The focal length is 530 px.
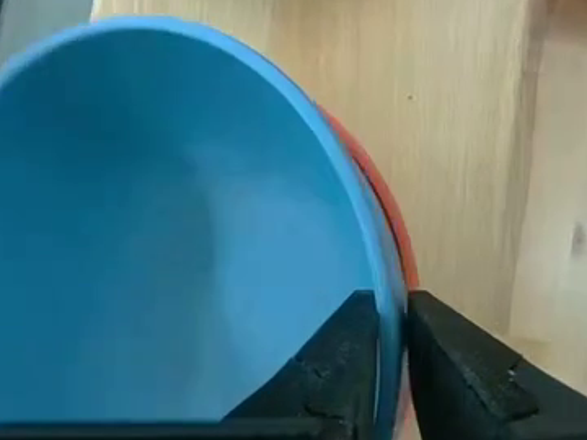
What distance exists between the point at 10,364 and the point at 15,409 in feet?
0.04

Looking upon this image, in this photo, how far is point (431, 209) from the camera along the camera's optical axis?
206mm

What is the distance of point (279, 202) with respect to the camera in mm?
144

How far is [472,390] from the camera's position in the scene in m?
0.06

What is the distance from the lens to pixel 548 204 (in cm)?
32.9

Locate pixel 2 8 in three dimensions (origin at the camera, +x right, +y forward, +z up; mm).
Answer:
(-795, 1524, 581)

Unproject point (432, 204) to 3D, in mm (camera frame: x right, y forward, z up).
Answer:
(56, 206, 6)

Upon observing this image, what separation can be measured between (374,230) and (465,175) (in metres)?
0.13

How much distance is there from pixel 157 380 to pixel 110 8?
0.595 feet

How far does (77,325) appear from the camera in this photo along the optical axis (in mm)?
160

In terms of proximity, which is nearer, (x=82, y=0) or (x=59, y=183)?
(x=59, y=183)

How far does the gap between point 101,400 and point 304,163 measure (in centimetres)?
8.9

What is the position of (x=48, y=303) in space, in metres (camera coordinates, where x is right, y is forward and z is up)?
(-0.070, 0.159, -0.024)

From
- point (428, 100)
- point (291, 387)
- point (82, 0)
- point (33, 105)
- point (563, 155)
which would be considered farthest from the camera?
point (82, 0)

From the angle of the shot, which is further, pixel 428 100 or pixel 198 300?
pixel 428 100

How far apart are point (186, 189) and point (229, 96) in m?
0.04

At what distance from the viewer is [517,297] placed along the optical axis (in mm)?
329

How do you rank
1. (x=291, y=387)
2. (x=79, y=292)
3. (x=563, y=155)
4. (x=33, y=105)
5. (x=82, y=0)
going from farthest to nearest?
(x=82, y=0) > (x=563, y=155) > (x=79, y=292) > (x=33, y=105) > (x=291, y=387)

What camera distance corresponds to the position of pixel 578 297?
1.046 ft

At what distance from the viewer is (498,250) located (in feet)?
0.65

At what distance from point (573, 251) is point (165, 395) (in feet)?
0.90

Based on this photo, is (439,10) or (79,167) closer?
(79,167)

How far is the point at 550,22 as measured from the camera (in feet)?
1.11
